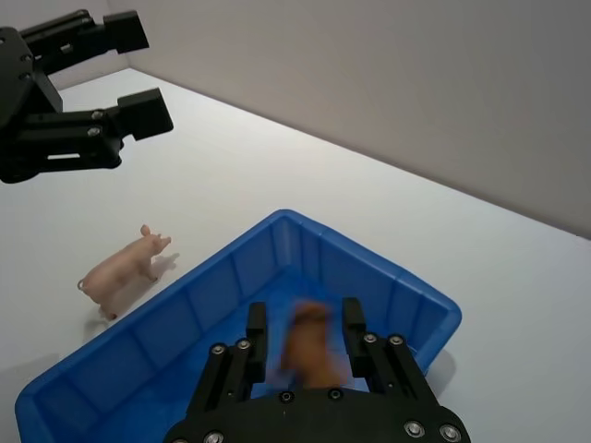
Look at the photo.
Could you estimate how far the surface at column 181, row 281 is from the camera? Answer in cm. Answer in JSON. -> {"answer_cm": 28.4}
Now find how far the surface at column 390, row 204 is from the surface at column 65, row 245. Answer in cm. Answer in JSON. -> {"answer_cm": 39.4}
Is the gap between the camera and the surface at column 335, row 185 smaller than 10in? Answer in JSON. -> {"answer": false}
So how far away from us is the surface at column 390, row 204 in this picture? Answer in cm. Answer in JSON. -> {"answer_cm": 45.1}
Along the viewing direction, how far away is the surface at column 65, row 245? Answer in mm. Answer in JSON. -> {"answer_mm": 428}
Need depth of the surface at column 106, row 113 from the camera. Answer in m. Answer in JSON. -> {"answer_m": 0.157}
